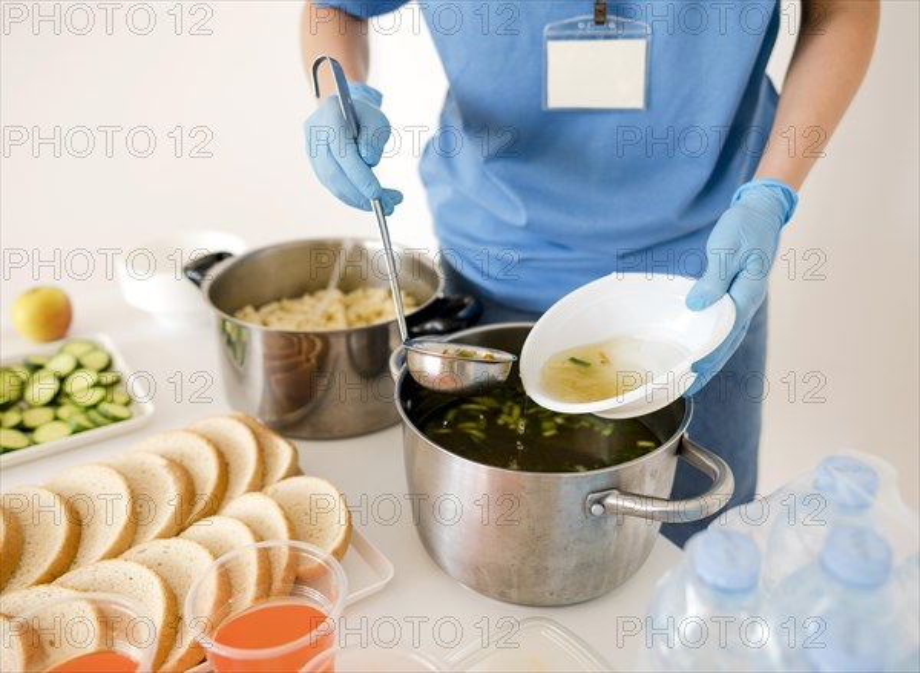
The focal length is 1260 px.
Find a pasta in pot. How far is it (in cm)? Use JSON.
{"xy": [327, 310], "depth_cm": 129.4}
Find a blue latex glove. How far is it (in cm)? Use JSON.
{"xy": [741, 262], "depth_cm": 103.8}
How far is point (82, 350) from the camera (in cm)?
131.3
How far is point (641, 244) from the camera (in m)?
1.213
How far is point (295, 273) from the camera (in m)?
1.330
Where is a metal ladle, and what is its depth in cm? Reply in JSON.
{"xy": [423, 353], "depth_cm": 100.4}
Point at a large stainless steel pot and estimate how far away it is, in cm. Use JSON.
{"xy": [548, 508], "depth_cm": 89.8}
